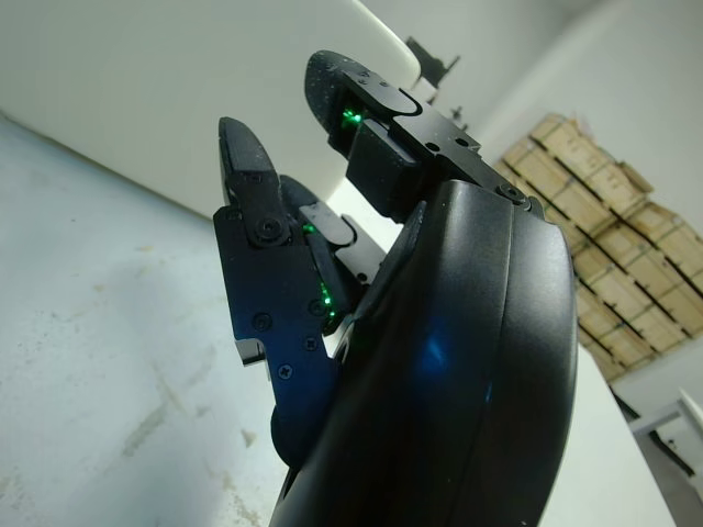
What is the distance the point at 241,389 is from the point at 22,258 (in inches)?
4.42

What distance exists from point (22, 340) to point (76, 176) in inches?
4.30

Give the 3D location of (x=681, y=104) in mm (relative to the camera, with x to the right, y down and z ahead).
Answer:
(2527, -1151, 2366)

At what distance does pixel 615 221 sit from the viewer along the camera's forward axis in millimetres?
2511

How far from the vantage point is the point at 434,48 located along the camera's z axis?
355.4 cm

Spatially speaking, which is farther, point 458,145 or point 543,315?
point 458,145

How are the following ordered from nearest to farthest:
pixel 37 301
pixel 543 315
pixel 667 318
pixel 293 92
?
pixel 543 315
pixel 37 301
pixel 293 92
pixel 667 318

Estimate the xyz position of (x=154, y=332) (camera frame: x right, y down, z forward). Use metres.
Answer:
(-0.088, 0.034, 0.156)

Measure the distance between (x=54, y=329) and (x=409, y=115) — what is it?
0.16 metres

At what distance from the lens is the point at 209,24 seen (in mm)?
160

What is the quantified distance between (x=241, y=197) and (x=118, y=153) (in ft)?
0.52

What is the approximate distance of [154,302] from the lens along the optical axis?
166mm

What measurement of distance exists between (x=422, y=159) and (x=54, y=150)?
219mm

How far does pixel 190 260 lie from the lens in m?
0.20

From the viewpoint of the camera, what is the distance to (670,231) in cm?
230.7

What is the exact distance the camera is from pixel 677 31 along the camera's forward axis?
92.16 inches

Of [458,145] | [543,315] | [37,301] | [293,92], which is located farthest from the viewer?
[293,92]

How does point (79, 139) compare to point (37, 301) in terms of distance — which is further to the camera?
point (79, 139)

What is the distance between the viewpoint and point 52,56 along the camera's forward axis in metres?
0.16

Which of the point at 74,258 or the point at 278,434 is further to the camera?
the point at 74,258

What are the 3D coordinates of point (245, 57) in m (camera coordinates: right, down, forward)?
(-0.050, -0.105, 0.171)

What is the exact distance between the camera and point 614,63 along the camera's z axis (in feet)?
8.41

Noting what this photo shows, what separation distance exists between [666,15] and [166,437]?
12.773ft
